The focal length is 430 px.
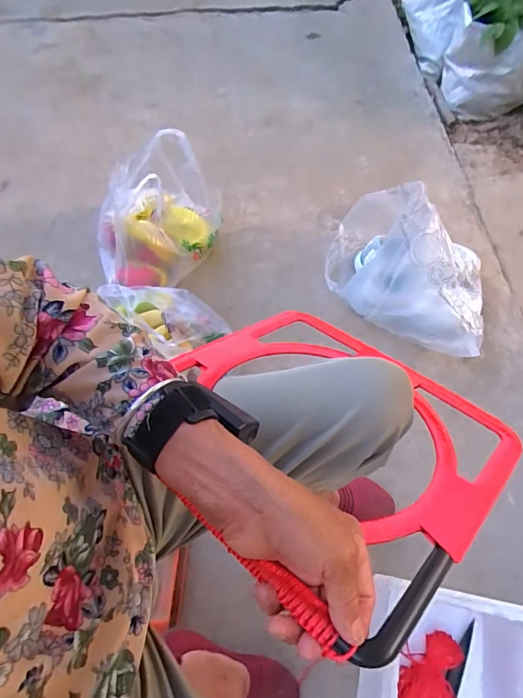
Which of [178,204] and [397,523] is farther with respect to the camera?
[178,204]

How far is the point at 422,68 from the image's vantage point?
1.495 meters

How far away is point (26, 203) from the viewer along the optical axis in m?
1.221

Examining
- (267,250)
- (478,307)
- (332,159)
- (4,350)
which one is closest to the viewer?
(4,350)

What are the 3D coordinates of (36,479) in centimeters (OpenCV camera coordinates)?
(-14.1, 8.2, 27.0)

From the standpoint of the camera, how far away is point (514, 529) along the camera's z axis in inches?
31.73

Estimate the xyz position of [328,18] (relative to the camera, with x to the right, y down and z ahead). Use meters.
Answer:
(0.252, -1.232, 1.625)

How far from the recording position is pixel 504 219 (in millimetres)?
1164

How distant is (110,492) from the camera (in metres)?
0.363

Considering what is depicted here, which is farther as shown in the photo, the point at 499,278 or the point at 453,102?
the point at 453,102

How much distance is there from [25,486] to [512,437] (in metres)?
0.456

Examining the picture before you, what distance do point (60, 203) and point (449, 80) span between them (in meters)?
1.255

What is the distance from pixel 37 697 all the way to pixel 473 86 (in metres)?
1.660

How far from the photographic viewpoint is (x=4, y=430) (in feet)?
0.918

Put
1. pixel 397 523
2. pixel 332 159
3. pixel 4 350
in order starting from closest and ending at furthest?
pixel 4 350 < pixel 397 523 < pixel 332 159

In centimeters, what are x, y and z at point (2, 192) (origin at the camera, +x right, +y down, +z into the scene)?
(-72.7, -43.9, 122.9)

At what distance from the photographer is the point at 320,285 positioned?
1018mm

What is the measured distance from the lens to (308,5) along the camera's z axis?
1.671 metres

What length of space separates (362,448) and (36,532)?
302 mm

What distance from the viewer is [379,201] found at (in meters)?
0.986

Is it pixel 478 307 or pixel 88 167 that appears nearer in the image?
pixel 478 307

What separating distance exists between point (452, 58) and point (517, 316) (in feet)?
2.911

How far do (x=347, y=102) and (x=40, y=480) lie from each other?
1.480m
